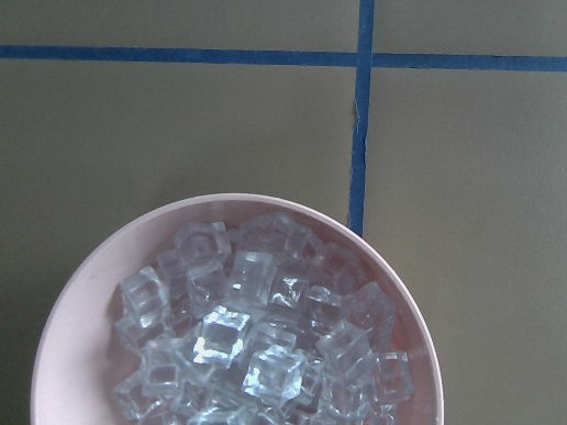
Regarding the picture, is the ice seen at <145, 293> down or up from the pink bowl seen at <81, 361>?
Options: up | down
up
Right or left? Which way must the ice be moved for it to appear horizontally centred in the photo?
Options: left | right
right
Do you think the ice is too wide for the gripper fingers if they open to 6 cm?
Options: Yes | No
No
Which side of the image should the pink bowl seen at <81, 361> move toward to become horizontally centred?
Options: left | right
right
